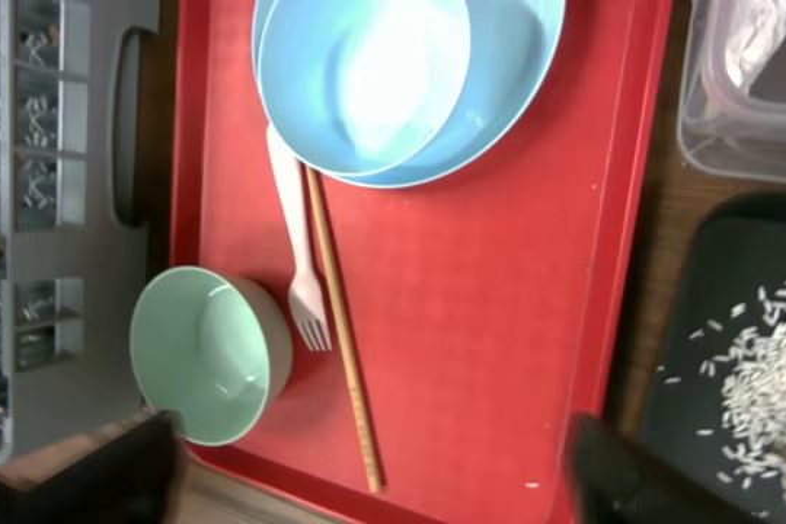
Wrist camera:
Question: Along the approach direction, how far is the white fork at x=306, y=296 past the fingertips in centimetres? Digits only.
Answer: 20.2

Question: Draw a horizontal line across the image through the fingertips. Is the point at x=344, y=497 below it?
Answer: yes

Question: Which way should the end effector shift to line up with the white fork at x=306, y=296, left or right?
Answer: left

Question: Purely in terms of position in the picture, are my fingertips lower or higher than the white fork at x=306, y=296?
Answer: lower

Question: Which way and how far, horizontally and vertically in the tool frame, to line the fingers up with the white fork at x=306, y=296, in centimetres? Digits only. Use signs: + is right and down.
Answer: (-4.6, 8.0)

